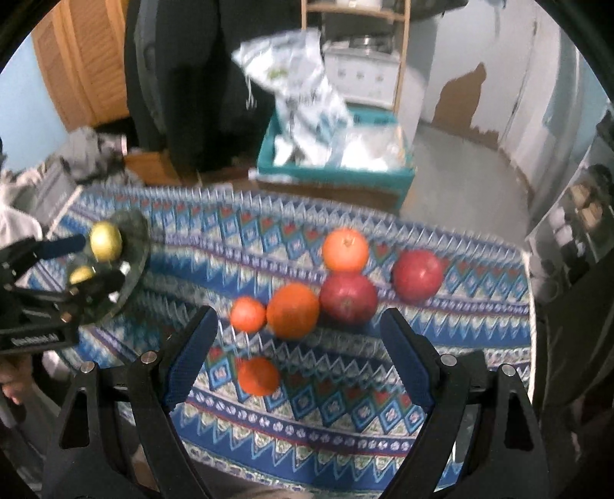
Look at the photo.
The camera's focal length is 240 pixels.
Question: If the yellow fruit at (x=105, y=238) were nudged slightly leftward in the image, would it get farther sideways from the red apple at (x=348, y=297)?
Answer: yes

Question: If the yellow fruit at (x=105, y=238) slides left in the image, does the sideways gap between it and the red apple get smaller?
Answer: no

